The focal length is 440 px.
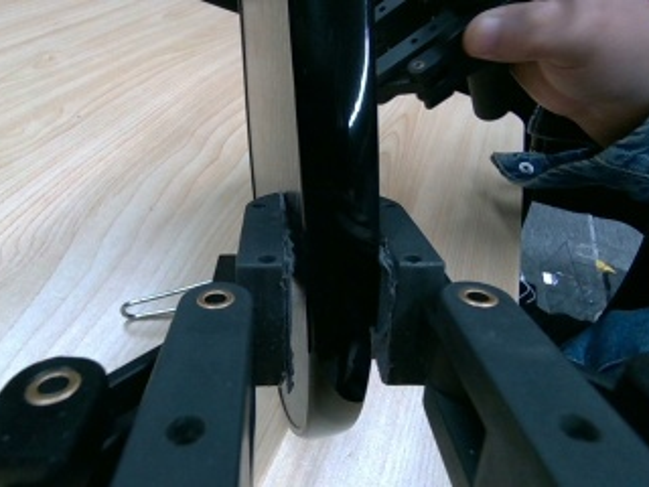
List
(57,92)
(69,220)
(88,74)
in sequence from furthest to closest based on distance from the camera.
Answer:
(88,74)
(57,92)
(69,220)

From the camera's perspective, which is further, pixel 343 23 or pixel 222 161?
pixel 222 161

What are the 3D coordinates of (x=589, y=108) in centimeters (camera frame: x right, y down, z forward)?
(14.2, -7.3, 24.8)

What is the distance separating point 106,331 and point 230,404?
17.9 cm

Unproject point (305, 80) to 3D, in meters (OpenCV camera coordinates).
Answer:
(-0.004, -0.030, 0.080)

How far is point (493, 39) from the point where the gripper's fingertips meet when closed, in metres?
0.138

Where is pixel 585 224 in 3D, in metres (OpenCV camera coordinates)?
(0.847, -0.063, 1.502)

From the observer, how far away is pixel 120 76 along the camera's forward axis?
37.0 centimetres

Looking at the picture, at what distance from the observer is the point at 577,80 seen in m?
0.220

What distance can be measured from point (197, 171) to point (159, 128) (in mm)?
58

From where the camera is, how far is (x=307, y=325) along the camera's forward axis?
9.1 cm

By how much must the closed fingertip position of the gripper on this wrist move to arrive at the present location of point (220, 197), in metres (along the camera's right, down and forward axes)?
(-0.066, -0.026, 0.183)

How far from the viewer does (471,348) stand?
0.067 meters

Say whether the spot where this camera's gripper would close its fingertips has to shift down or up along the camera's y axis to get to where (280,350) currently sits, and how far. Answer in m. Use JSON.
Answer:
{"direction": "down", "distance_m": 0.026}

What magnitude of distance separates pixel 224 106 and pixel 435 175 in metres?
0.187

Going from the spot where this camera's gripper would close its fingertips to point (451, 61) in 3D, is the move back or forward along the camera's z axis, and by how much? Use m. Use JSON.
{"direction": "forward", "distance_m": 0.098}

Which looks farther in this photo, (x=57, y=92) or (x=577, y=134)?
(x=57, y=92)

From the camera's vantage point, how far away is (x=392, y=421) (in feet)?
0.695

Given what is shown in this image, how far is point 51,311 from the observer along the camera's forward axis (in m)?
0.205

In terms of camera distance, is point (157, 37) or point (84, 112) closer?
point (84, 112)

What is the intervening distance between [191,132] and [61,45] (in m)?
0.175

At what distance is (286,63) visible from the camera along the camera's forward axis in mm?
84

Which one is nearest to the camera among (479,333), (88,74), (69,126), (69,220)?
(479,333)

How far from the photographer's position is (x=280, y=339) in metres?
0.087

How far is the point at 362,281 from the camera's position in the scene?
8.9 cm

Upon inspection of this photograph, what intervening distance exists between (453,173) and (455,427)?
0.329 metres

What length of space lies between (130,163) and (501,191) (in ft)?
0.956
